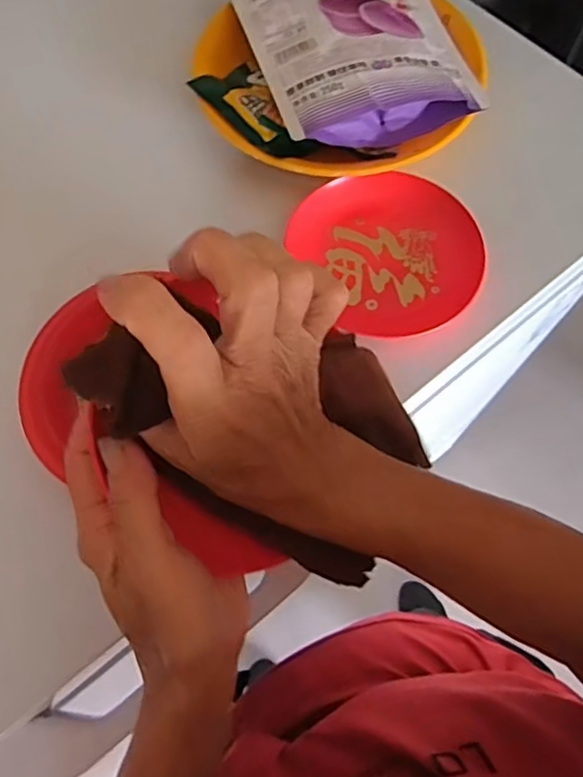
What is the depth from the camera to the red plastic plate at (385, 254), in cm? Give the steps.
Edge pixels: (285, 247), (485, 247)
True size parallel to the image plane ≈ 15.4 cm
Size in pixels = 485 - 285 = 200 px
Focal length ≈ 610 px
Depth = focal length · true size / size in pixels = 610 · 15.4 / 200 = 47.0 cm
